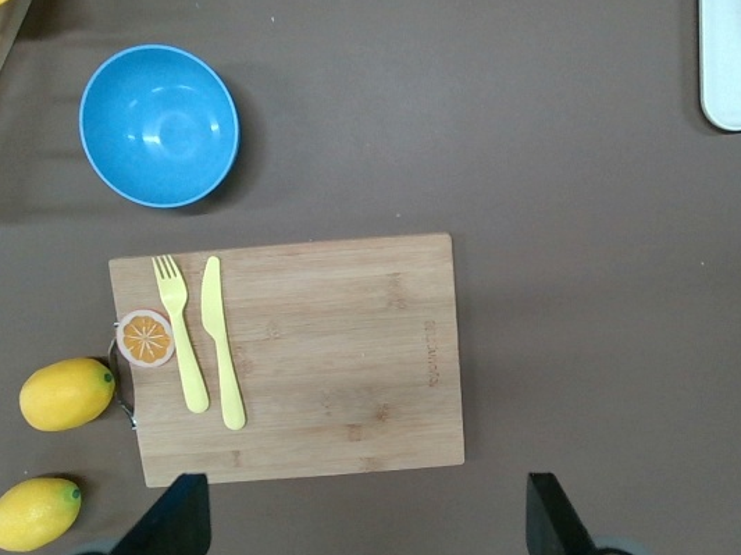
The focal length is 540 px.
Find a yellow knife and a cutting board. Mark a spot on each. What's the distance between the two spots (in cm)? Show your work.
Yellow knife: pixel (212, 288), depth ~ 51.8 cm
Cutting board: pixel (341, 324), depth ~ 52.5 cm
Gap across the image ~ 12.9 cm
Depth gap = 52.5 - 51.8 = 0.7 cm
Total distance = sqrt(gap across the image**2 + depth gap**2) = sqrt(12.9**2 + 0.7**2) = 12.9 cm
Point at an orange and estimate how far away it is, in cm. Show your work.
Pixel: (143, 334)
Opposite edges: (117, 338), (173, 338)
Size in the image = 173 - 117 = 56 px
Real size ~ 5.5 cm
Distance from the camera = focal length * real size / size in the image = 540 * 5.5 / 56 = 53.0 cm
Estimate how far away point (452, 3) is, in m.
0.49
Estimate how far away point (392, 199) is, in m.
0.52
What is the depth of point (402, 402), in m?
0.54
